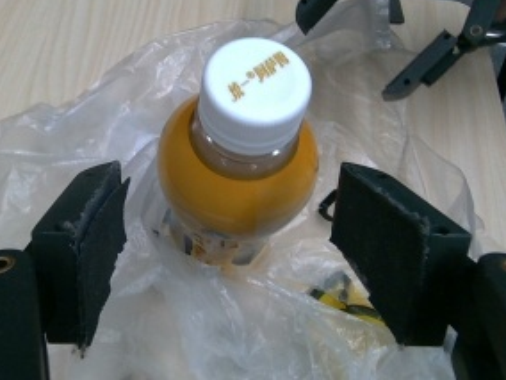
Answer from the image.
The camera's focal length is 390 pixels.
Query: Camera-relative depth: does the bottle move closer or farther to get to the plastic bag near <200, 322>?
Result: farther
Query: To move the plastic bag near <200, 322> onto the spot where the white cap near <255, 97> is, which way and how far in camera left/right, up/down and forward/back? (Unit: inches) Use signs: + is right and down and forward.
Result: [0.5, -3.7, -3.4]
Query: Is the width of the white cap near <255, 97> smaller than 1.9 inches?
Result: yes
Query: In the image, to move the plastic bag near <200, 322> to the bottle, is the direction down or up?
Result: up
